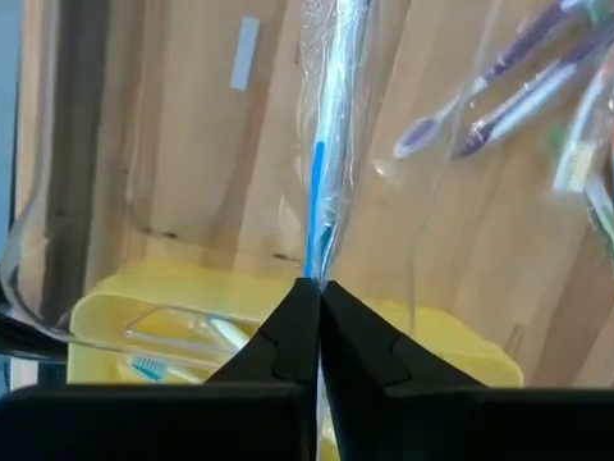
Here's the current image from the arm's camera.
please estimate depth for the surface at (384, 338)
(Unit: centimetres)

~7.3 cm

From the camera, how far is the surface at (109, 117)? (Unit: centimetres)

~24.3 cm

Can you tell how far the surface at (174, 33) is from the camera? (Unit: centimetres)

~23.4 cm

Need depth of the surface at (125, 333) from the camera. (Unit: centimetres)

~21.4 cm

